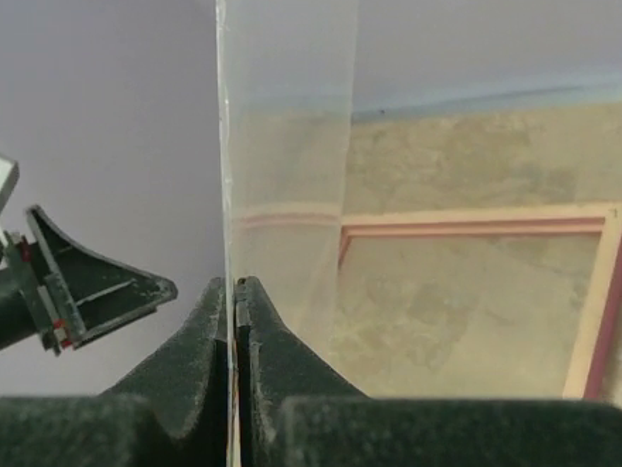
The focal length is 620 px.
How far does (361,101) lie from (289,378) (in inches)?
32.60

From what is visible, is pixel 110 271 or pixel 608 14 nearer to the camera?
pixel 110 271

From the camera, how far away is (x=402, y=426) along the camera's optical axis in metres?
0.034

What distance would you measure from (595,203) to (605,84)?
14.0 centimetres

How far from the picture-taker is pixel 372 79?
2.704 ft

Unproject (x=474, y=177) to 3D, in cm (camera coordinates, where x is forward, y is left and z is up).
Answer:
(67.3, -17.0, 5.9)

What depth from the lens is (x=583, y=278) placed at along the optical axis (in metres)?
0.531

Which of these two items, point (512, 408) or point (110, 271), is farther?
point (110, 271)

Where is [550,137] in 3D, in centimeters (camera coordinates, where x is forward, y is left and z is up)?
(63.3, -23.3, 9.4)

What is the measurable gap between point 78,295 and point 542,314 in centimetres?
37.5

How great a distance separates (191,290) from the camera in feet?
2.900

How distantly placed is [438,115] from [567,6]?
21.6cm

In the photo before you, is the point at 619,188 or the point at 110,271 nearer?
the point at 110,271

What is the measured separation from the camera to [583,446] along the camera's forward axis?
34 mm

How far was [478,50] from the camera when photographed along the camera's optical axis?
26.64 inches

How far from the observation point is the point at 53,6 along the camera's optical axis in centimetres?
73.3

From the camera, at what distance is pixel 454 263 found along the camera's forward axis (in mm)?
628
